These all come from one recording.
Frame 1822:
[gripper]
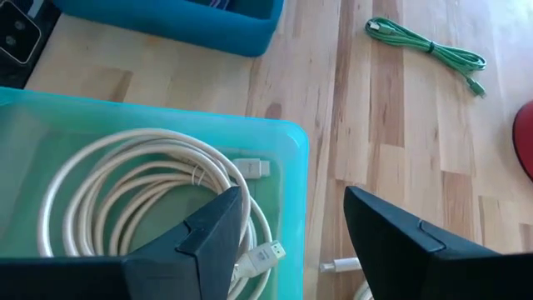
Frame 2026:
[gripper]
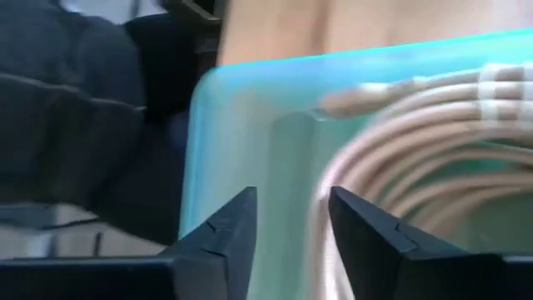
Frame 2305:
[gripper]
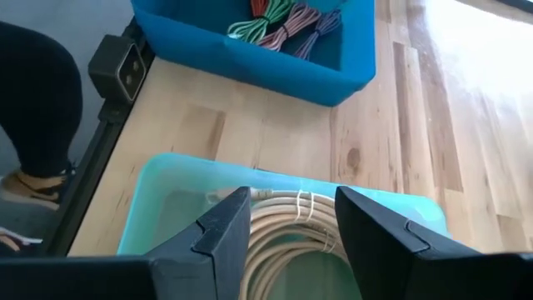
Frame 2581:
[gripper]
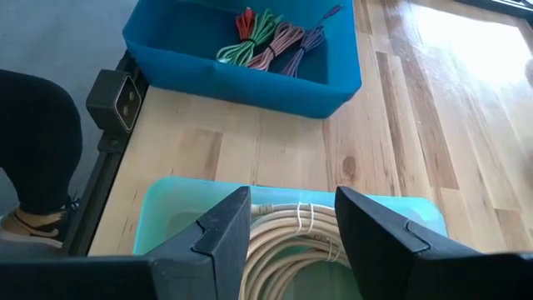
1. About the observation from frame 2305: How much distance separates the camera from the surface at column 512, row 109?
16.9 inches
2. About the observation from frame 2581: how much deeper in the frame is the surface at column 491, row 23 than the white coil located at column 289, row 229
13.8 inches
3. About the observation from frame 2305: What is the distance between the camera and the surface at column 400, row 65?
16.0 inches
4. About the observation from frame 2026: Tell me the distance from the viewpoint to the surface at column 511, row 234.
5.0 inches
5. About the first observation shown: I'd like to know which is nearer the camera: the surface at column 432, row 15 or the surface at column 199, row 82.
the surface at column 199, row 82
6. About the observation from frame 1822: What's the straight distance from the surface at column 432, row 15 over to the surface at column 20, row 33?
19.1 inches
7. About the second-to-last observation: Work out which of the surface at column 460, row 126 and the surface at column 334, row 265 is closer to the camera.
the surface at column 334, row 265
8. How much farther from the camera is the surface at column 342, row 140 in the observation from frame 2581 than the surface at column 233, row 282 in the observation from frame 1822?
4.9 inches
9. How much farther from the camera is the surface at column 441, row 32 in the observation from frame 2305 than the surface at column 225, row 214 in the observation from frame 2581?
15.5 inches
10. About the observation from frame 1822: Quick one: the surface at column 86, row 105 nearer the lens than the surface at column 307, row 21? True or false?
true
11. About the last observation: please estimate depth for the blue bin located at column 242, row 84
11.8 inches
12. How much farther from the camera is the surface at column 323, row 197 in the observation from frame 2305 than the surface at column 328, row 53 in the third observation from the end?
1.7 inches
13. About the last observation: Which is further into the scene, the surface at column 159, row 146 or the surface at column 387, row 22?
the surface at column 387, row 22
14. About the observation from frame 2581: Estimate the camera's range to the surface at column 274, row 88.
12.0 inches
